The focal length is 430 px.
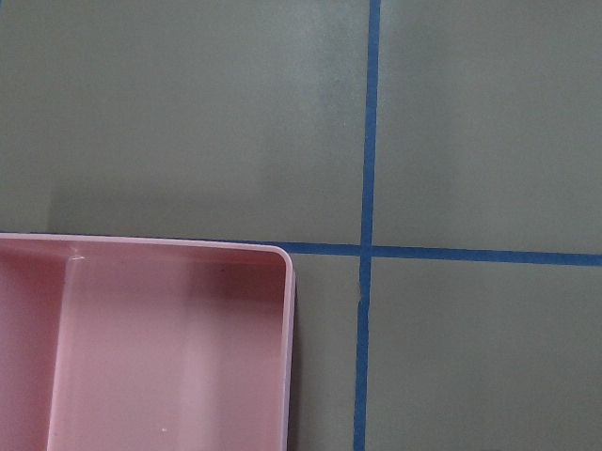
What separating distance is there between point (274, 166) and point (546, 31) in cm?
28.8

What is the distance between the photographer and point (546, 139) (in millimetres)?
399

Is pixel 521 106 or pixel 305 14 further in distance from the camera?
pixel 305 14

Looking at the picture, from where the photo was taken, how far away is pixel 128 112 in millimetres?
440

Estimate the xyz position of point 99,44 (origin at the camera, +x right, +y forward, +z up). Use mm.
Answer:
(-211, 452, 187)

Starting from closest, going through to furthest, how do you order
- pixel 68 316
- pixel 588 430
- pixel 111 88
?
pixel 588 430
pixel 68 316
pixel 111 88

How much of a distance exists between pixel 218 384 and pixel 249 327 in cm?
5.9

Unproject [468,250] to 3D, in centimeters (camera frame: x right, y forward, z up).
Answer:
(15.1, 39.4, -2.4)

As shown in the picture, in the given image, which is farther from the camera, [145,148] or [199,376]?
[145,148]

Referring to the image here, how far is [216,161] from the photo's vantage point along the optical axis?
16.74 inches

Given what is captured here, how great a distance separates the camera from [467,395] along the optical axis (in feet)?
1.25

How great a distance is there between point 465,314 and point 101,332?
0.34m

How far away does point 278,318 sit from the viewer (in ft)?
1.31

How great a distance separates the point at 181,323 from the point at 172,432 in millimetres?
97

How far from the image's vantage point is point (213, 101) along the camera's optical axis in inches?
17.06

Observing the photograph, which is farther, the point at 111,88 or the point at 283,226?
the point at 111,88

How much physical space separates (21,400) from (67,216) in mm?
171

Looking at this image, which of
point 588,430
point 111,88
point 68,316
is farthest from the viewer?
point 111,88

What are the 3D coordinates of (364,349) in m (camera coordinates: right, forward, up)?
(0.056, 0.392, -0.114)

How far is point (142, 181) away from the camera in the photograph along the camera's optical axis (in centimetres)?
43.0

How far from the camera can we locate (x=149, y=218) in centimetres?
42.4

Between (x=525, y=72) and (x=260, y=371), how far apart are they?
0.37 metres

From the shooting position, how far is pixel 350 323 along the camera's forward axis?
0.40m
